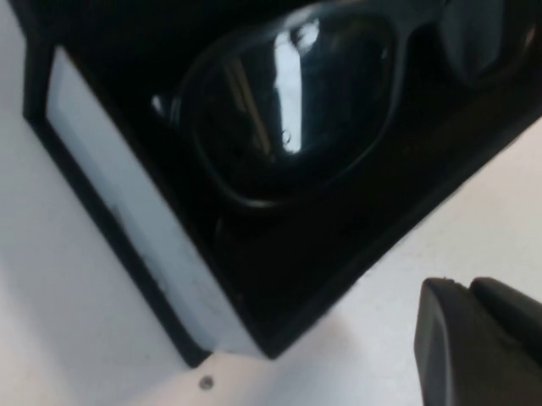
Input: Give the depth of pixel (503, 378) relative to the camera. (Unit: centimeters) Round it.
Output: About 7 centimeters from the camera.
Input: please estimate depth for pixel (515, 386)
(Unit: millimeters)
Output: The depth is 70 millimeters.
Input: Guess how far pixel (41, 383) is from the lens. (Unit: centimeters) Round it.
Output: Approximately 9 centimeters.
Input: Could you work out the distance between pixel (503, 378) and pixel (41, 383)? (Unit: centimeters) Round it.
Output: That's roughly 8 centimeters.
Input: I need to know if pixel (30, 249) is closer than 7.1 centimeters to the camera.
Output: no
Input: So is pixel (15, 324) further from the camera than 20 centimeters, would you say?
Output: no
